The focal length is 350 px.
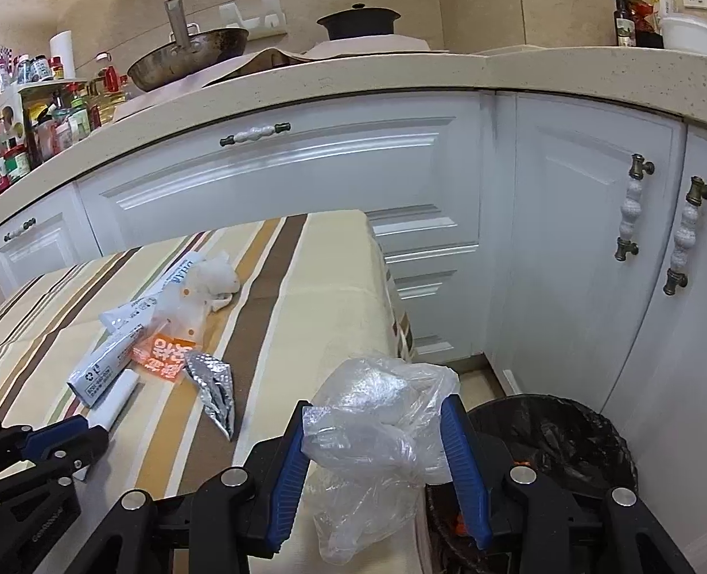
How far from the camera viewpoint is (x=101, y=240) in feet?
1.930

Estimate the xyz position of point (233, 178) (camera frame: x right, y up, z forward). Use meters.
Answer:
(-0.210, 0.192, 0.570)

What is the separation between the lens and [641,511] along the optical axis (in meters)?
0.046

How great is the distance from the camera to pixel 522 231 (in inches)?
22.27

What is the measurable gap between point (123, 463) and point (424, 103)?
2.028ft

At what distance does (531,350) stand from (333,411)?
0.587 metres

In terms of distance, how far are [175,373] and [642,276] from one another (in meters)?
0.448

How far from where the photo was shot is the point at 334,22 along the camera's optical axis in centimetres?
65.6

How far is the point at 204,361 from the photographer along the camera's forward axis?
0.210 m

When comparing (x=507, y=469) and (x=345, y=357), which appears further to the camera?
(x=345, y=357)

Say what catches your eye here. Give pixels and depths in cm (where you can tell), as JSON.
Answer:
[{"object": "black-lined trash bin", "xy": [551, 442], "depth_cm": 39.8}, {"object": "crumpled clear plastic bag", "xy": [373, 442]}, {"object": "countertop", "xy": [315, 81], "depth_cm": 48.7}]

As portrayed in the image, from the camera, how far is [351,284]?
29.2 centimetres

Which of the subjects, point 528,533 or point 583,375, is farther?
point 583,375

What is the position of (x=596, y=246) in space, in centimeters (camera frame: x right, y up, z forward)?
(30.3, 5.8, 36.5)

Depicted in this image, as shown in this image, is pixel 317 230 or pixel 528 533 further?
pixel 317 230

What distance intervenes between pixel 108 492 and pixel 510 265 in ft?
2.254

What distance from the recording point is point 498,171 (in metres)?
0.600

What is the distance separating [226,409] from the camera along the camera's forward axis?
16.8 centimetres
